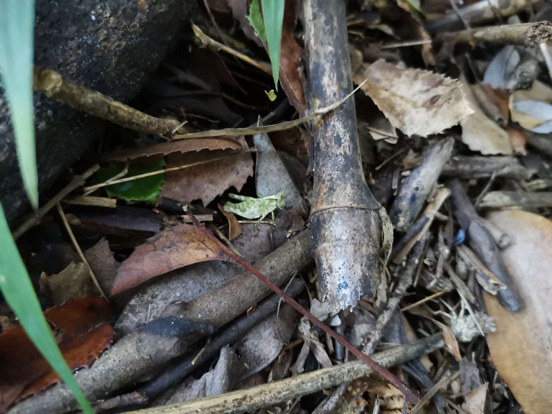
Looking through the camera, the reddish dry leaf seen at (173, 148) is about 5.1 in away.
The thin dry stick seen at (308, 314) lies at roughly 4.5 in from the camera.
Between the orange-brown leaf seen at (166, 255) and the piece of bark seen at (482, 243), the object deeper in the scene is the piece of bark.
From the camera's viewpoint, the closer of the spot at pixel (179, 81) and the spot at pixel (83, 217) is the spot at pixel (83, 217).
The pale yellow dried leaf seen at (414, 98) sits 5.6 in from the camera.
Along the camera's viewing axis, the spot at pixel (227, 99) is 5.9 in out.
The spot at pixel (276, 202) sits 5.3 in from the camera.
